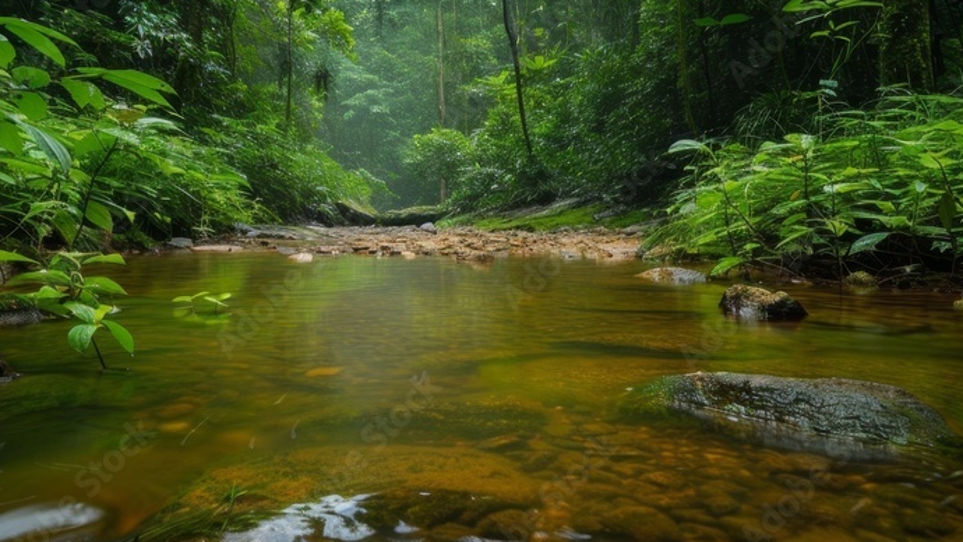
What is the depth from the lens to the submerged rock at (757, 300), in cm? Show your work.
Opposite edges: (720, 298), (807, 311)
True size across the line of sight: about 37.0 cm
Size in pixels = sqrt((807 - 720)^2 + (311 - 298)^2) = 88 px
Focal length: about 580 px
Distance = focal length * true size / size in pixels = 580 * 37.0 / 88 = 243.9 cm
